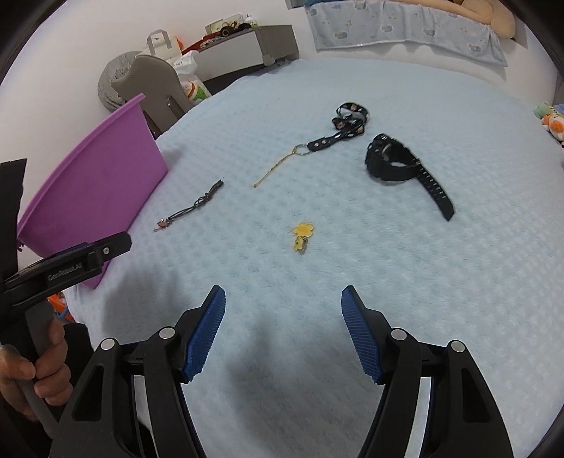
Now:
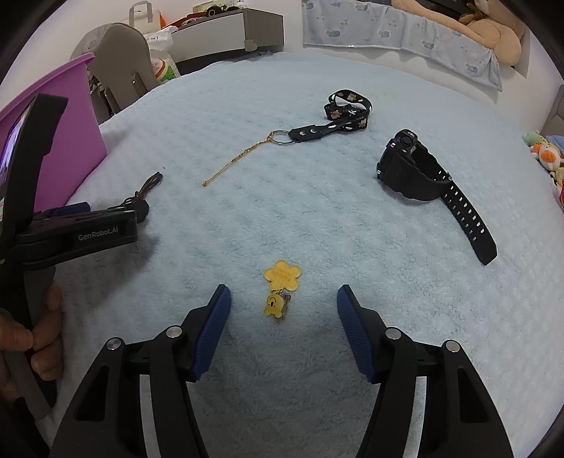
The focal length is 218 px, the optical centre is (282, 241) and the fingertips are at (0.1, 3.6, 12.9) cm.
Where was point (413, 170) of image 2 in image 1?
[384, 162]
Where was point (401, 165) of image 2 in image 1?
[375, 159]
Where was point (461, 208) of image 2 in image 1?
[429, 182]
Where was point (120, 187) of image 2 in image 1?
[190, 192]
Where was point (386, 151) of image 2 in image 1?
[368, 151]
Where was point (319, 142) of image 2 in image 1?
[328, 149]
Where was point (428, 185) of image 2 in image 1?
[396, 170]
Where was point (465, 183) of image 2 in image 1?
[443, 164]
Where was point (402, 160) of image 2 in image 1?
[375, 157]
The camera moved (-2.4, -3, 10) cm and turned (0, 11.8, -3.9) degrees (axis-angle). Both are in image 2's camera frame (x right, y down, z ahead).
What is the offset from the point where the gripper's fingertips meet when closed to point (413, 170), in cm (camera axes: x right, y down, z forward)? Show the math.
Same point in image 1: (384, 162)
Lens distortion: noticeable, but triangulation still works here
Corrected for the turn = (384, 162) rotated by (0, -11.8, 3.9) degrees = (338, 173)
Disparity in x = 338 − 413 = -75 px
Pixels from centre = 338 − 282 = 56 px
Depth = (focal length × move right − pixels from centre × move ahead) / disparity = (218 × (-2.4) − 56 × 10) / (-75) = (-523.2 − 560) / (-75) = -1083.2 / (-75) = 14.4 cm
Right of the camera ≈ 10.4 cm
Down from the camera ≈ -5.6 cm
From the fingertips = (right, down, depth) − fingertips = (10.4, -5.6, 14.4) − (0.1, 3.6, 12.9) = (10.3, -9.2, 1.5) cm
Between the fingers? no
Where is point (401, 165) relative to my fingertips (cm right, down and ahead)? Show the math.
Same point in image 1: (375, 159)
Lens distortion: noticeable, but triangulation still works here
Corrected for the turn = (375, 159) rotated by (0, -11.8, 3.9) degrees = (330, 169)
Disparity in x = 330 − 401 = -71 px
Pixels from centre = 330 − 282 = 48 px
Depth = (focal length × move right − pixels from centre × move ahead) / disparity = (218 × (-2.4) − 48 × 10) / (-71) = (-523.2 − 480) / (-71) = -1003.2 / (-71) = 14.1 cm
Right of the camera ≈ 9.1 cm
Down from the camera ≈ -5.8 cm
From the fingertips = (right, down, depth) − fingertips = (9.1, -5.8, 14.1) − (0.1, 3.6, 12.9) = (9.0, -9.4, 1.2) cm
Between the fingers? no
